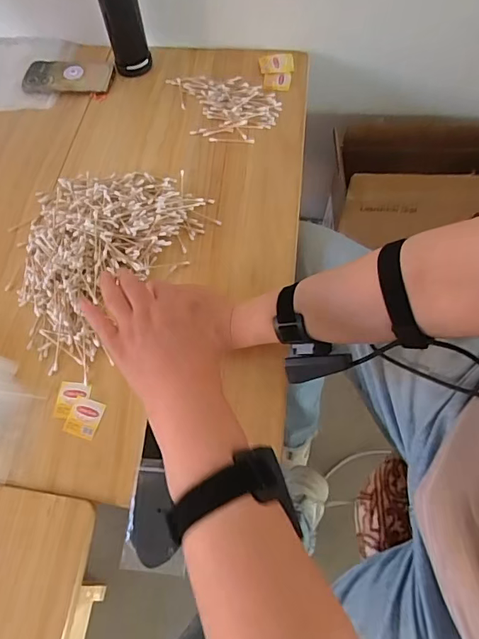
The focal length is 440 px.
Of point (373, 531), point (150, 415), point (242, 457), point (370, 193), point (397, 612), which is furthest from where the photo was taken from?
point (370, 193)

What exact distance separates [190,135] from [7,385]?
0.457m

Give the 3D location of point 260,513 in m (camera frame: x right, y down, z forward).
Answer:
(0.011, 0.114, 0.280)

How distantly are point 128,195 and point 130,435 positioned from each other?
0.321 m

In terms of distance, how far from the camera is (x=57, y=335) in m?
0.550

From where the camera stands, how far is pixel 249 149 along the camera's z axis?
26.50 inches

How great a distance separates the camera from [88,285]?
0.566m

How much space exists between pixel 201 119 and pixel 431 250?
1.565ft

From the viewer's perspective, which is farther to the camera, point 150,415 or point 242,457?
point 150,415

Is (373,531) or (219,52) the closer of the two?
(373,531)

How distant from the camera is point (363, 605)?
0.461 meters

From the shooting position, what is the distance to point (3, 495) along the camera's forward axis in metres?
0.522

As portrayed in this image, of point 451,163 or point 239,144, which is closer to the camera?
point 239,144

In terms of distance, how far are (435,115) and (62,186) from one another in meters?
0.720

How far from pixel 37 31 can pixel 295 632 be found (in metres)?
1.051

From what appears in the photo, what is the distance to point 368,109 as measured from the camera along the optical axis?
2.850 ft

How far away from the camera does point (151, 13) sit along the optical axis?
0.725m

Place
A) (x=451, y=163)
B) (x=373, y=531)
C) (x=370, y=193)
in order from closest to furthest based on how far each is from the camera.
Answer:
1. (x=373, y=531)
2. (x=370, y=193)
3. (x=451, y=163)

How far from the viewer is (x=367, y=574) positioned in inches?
19.11

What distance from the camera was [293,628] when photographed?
240 mm

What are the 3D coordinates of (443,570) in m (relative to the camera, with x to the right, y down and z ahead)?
(0.161, 0.197, 0.388)

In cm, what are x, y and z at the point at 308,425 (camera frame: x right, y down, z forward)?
(12.5, 19.1, 85.1)

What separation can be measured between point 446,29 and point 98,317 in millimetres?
754
